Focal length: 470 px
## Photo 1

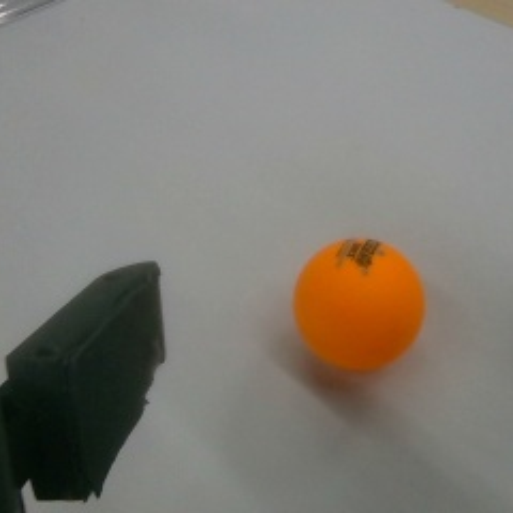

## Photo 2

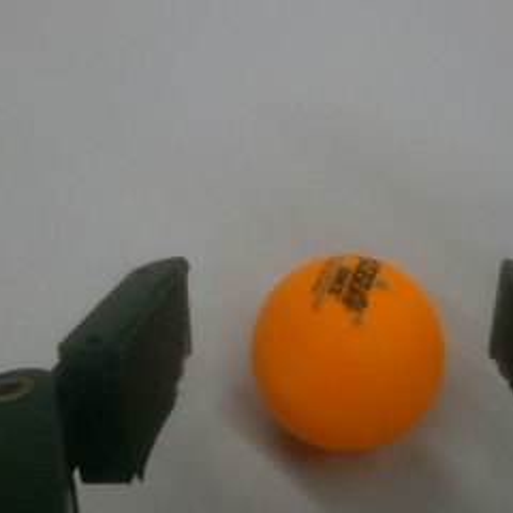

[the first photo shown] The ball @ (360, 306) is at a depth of 0.13m.
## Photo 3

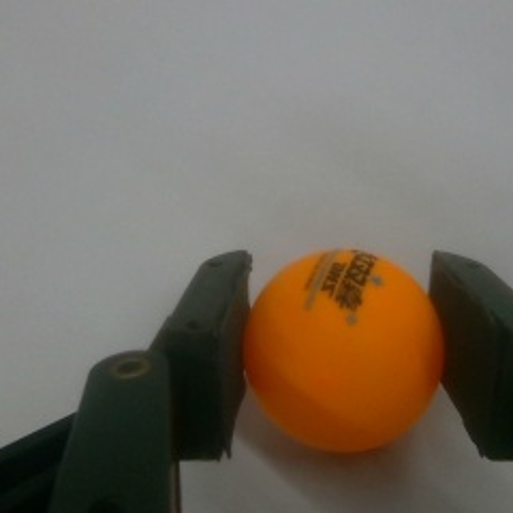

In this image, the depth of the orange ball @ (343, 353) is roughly 0.07m.
